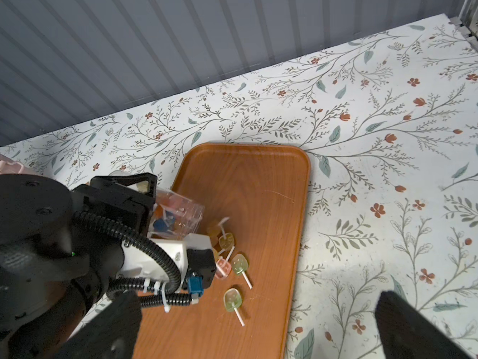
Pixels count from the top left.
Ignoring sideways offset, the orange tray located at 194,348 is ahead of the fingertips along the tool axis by 10.2 cm.
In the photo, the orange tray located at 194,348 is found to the left of the gripper.
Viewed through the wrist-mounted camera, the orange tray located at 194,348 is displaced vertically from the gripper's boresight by 21.3 cm down.
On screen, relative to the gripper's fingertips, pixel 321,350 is lower.
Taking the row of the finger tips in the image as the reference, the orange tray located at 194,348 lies below it.
